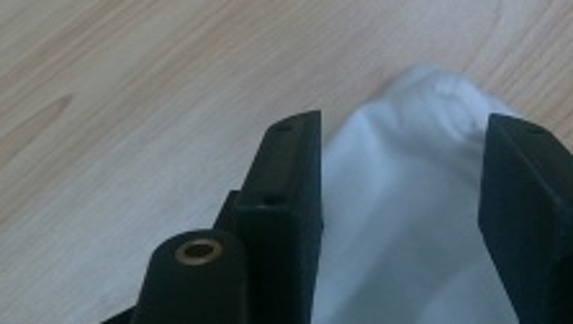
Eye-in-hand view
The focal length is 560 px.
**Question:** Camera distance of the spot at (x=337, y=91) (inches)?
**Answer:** 6.2in from the camera.

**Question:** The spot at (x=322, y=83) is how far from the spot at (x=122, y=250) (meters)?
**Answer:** 0.071m or so.

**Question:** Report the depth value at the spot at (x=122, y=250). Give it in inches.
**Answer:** Approximately 6.2in.

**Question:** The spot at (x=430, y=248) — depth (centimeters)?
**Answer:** About 12.8cm.

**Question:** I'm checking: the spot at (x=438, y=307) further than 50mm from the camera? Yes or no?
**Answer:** Yes.

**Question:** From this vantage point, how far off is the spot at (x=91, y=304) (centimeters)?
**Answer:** That's 15.6cm.

